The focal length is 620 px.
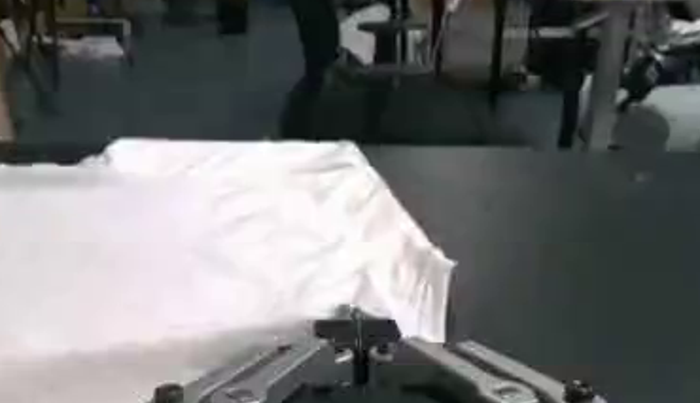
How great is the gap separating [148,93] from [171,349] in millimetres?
3620

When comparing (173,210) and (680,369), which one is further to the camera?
(173,210)

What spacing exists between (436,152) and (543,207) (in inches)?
4.51

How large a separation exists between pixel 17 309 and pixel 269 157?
233 millimetres

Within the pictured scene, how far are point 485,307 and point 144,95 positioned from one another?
3597mm

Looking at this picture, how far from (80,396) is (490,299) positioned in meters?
0.201

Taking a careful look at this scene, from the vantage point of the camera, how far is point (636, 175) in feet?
1.549

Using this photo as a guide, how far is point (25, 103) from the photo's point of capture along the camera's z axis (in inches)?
136.04

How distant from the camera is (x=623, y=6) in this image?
1352 millimetres

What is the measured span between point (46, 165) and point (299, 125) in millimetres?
1129

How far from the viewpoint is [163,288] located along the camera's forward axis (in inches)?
13.01

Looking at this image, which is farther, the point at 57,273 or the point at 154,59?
the point at 154,59

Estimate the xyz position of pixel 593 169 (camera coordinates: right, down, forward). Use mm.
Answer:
(187, -25, 484)

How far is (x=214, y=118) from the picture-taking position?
3250 millimetres

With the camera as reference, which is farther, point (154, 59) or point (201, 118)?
point (154, 59)

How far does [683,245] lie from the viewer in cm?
37.9

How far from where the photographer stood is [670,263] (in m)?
0.361

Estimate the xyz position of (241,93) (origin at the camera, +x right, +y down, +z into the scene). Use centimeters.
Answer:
(-65.4, -64.5, 364.7)

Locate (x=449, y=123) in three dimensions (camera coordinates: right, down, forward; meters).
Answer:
(0.244, -0.193, 1.536)

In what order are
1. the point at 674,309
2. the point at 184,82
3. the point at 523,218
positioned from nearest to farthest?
the point at 674,309 < the point at 523,218 < the point at 184,82

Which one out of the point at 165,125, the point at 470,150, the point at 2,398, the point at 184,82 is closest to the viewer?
the point at 2,398

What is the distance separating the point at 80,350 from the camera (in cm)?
28.3

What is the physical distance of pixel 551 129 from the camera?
118.92 inches
